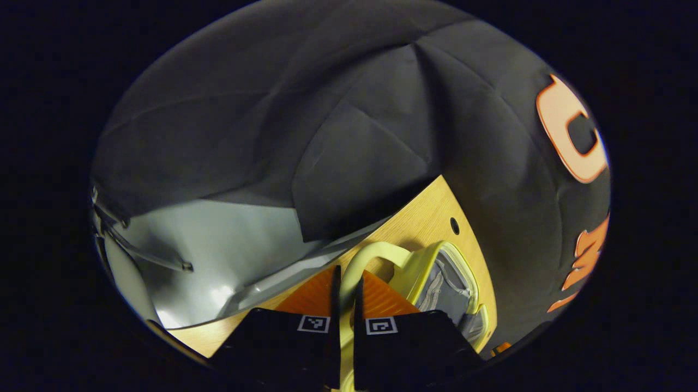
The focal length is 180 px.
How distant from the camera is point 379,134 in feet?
1.74

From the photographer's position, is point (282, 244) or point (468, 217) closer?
point (468, 217)

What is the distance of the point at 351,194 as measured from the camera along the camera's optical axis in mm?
699

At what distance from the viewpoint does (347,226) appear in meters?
0.83

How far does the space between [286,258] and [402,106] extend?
857 mm

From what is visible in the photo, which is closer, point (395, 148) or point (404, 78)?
point (404, 78)

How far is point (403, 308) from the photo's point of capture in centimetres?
7.9

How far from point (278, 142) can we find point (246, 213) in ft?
1.50

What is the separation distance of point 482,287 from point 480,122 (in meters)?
0.63

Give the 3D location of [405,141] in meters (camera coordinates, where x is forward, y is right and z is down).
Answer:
(0.524, 0.188, -0.217)

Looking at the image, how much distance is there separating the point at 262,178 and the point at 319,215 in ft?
1.06

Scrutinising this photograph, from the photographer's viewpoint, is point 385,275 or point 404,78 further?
point 404,78

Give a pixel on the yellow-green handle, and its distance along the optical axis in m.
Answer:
[371,255], 0.154 m

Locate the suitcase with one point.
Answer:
(435, 261)

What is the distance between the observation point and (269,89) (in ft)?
1.02

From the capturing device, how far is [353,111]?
485 mm

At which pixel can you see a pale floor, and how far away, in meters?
[218,245], 0.606 meters

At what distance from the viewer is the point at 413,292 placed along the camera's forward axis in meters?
0.14

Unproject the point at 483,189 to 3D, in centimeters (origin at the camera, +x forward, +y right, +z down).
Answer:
(42.1, 41.8, -3.6)

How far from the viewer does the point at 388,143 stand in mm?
544
